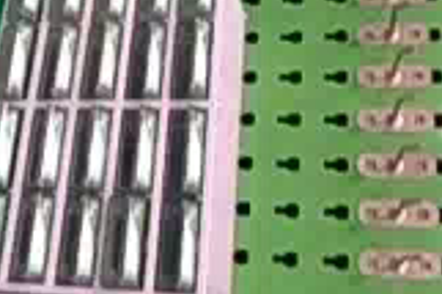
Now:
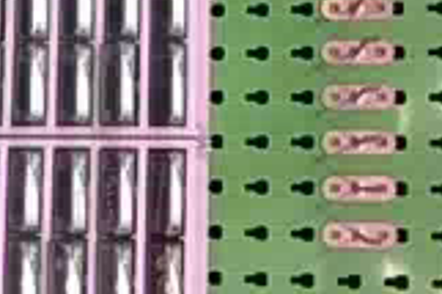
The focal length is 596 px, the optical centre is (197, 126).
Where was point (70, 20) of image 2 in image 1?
[80, 170]
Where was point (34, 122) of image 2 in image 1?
[31, 278]
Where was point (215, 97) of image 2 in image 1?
[239, 257]
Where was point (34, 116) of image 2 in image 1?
[32, 272]
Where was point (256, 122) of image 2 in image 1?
[284, 287]
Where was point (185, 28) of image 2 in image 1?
[200, 184]
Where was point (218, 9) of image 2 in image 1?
[245, 162]
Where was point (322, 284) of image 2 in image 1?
out of view
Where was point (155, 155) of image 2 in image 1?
out of view
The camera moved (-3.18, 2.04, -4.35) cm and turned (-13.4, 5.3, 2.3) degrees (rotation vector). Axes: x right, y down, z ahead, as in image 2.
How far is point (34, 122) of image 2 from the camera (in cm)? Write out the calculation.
Match in image 1: (31, 278)
Lens distortion: small
With the camera's turn undone = (31, 278) rotated by (13.4, -5.3, -2.3) degrees = (-20, 145)
Shift in x = -20 - 34 = -54 px
Pixels from centre = -20 - 197 = -217 px
Depth = (focal length · move right - pixels from centre · move ahead) / shift = (596 · (-3.18) - (-217) · (-4.35)) / (-54) = (-1895.28 - 943.95) / (-54) = -2839.23 / (-54) = 52.6 cm
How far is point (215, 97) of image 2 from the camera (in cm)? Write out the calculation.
Match in image 1: (239, 257)
Lens distortion: small
With the camera's turn undone = (239, 257) rotated by (13.4, -5.3, -2.3) degrees = (186, 115)
Shift in x = 186 - 215 = -29 px
Pixels from centre = 186 - 197 = -11 px
Depth = (focal length · move right - pixels from centre · move ahead) / shift = (596 · (-3.18) - (-11) · (-4.35)) / (-29) = (-1895.28 - 47.85) / (-29) = -1943.13 / (-29) = 67.0 cm
